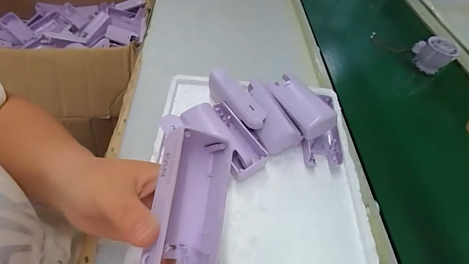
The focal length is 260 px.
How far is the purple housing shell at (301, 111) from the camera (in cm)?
33.5
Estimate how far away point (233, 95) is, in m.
0.327
